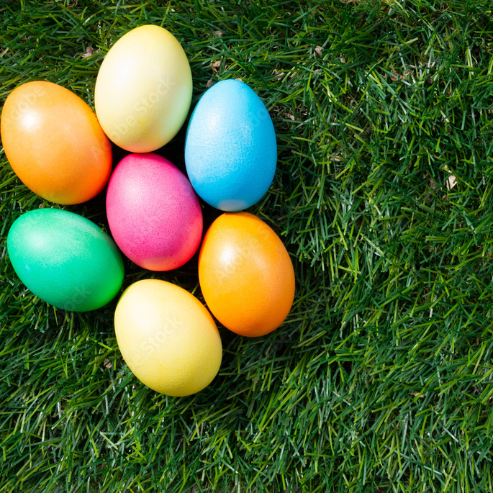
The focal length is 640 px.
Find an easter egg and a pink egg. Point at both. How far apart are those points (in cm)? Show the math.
Easter egg: pixel (231, 146), depth ≈ 27.4 cm
Pink egg: pixel (153, 212), depth ≈ 27.8 cm
Difference across the image ≈ 4.4 cm
Depth difference = 27.8 - 27.4 = 0.4 cm
Distance = √(difference across the image² + depth difference²) = √(4.4² + 0.4²) = 4.4 cm
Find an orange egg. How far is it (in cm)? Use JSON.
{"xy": [246, 274], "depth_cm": 27.8}
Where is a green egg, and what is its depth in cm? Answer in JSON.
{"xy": [65, 259], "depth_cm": 27.8}
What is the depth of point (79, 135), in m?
0.28
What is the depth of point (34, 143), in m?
0.27
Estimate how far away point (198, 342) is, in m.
0.28
